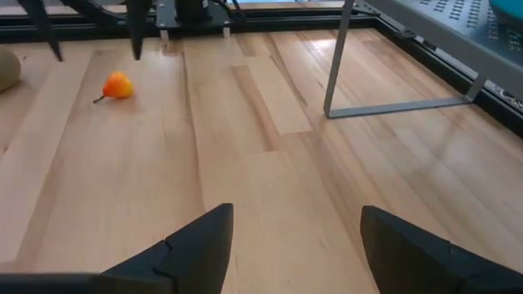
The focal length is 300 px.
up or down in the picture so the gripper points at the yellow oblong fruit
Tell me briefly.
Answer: Move up in the image.
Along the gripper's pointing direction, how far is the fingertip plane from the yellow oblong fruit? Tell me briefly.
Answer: Approx. 285 mm.
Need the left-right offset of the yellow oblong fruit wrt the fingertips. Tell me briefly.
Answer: For the yellow oblong fruit: 344 mm left.
